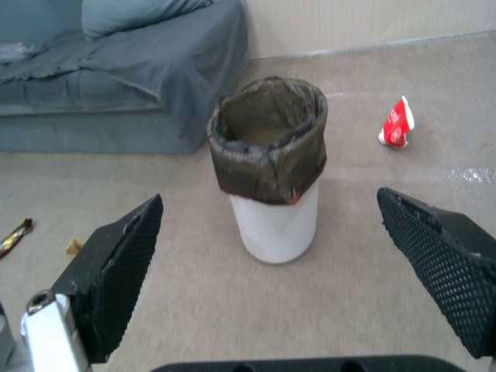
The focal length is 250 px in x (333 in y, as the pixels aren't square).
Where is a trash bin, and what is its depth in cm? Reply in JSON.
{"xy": [266, 130], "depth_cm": 65.0}
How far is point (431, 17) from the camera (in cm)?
123.5
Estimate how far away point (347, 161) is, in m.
0.789
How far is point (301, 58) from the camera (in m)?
1.443
